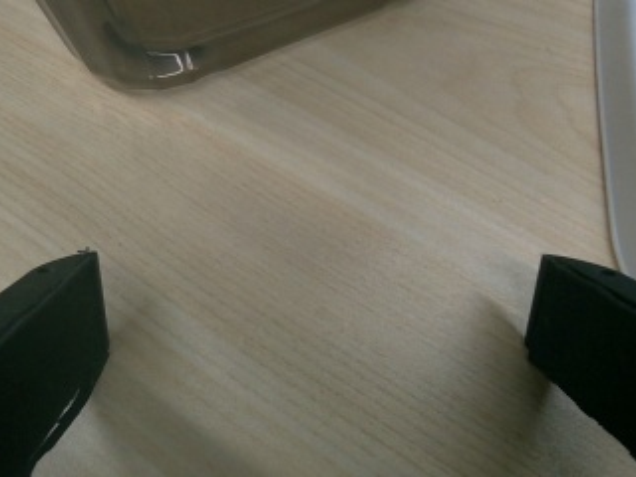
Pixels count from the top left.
range to the spot at pixel <201, 259> ... 10.3 cm
range to the spot at pixel <603, 118> ... 13.1 cm
range to the spot at pixel <309, 416> ... 9.0 cm
range to the spot at pixel <583, 374> ... 7.6 cm
range to the spot at pixel <563, 245> ... 11.3 cm
range to the spot at pixel <416, 446> ... 9.0 cm
distance the spot at pixel <583, 374> to the spot at pixel <406, 392> ... 3.3 cm
the spot at pixel <406, 392> z-depth ... 9.4 cm
